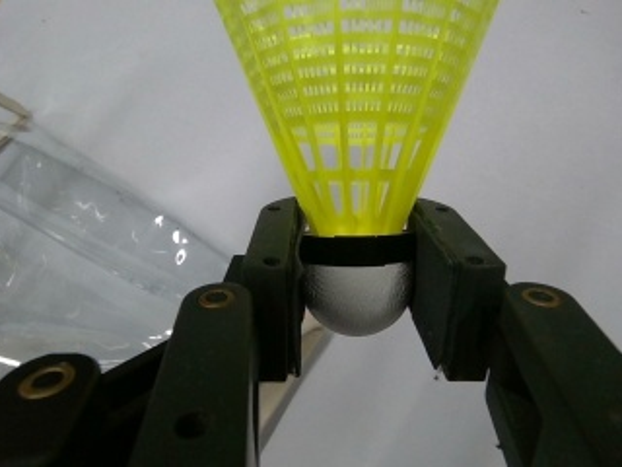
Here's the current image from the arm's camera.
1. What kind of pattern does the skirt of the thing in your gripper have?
An open grid or mesh
2. Is the shuttlecock at pixel (x=356, y=117) nearer to the camera than pixel (x=92, y=285), or the other way round? Format: JSON
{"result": "shuttlecock at pixel (x=356, y=117)"}
3. quick check: pixel (x=444, y=436) or pixel (x=358, y=137) closer to cam? Format: JSON
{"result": "pixel (x=358, y=137)"}
4. Which sits closer to the camera, pixel (x=107, y=185) or pixel (x=519, y=345), in this frame? Format: JSON
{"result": "pixel (x=519, y=345)"}
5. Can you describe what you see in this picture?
My black gripper is holding a yellow shuttlecock by its base above a pale surface, with a clear plastic item lying to the left.
6. How far from the camera would you say pixel (x=451, y=160) is in mm? Format: JSON
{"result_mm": 221}
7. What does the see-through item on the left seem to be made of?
Clear plastic
